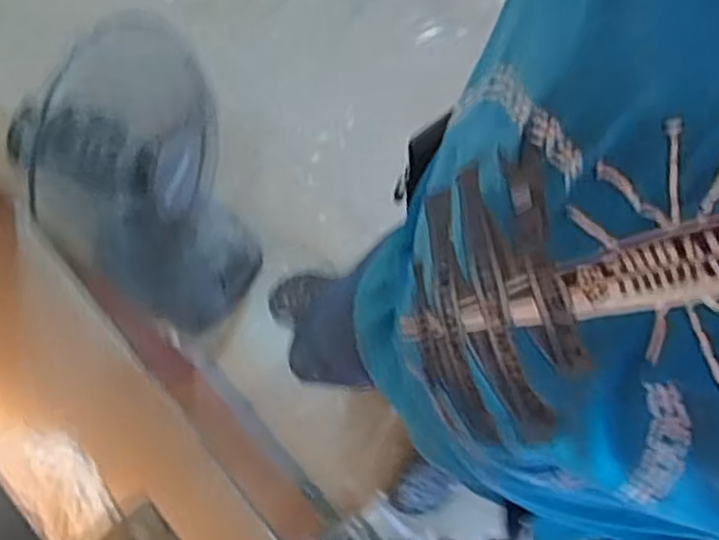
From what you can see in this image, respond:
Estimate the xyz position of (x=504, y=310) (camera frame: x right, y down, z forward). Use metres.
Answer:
(0.071, 0.020, 0.363)

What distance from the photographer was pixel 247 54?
1.592 meters

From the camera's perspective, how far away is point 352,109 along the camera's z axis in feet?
5.221

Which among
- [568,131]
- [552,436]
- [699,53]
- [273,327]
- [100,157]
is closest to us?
[699,53]

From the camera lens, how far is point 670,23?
23.6 cm

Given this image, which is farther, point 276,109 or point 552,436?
point 276,109

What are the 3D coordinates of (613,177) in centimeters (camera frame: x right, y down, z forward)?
(9.3, -3.3, 27.3)

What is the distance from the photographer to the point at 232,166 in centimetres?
147.7

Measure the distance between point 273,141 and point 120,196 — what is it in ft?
1.512

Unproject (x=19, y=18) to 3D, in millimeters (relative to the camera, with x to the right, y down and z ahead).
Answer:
(-826, -605, 1876)

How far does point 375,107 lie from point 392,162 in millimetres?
120

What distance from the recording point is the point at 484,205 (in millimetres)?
361

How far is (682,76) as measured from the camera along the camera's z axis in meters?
0.237

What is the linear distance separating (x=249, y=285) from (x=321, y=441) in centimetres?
34.7

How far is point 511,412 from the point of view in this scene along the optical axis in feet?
1.228

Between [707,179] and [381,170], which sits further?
[381,170]

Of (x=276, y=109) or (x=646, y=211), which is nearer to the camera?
(x=646, y=211)

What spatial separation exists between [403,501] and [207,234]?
0.638 metres

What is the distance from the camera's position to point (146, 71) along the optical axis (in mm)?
1050

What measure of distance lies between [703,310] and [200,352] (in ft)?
4.059

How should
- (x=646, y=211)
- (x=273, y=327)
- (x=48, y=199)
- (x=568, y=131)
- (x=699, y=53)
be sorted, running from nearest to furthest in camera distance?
(x=699, y=53), (x=646, y=211), (x=568, y=131), (x=48, y=199), (x=273, y=327)

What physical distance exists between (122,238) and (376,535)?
2.360ft

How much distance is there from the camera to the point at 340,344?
0.941 m
